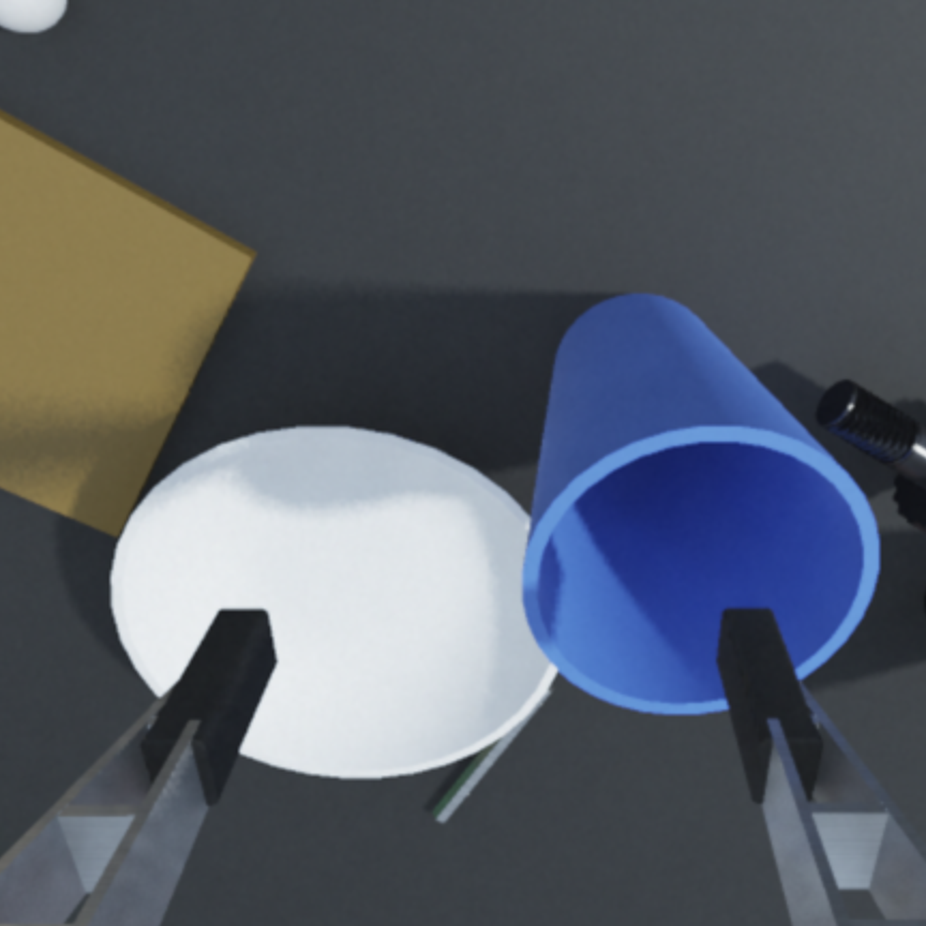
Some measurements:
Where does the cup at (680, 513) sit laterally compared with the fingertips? Right 4.5 centimetres.
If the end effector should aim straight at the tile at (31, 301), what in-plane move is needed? Left 13.2 centimetres / up 3.5 centimetres.
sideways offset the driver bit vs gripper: Left 1.8 centimetres.
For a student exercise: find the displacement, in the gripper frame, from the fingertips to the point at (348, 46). Left 4.0 centimetres / up 9.8 centimetres / forward 10.6 centimetres.
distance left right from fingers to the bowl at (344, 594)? Left 6.1 centimetres.
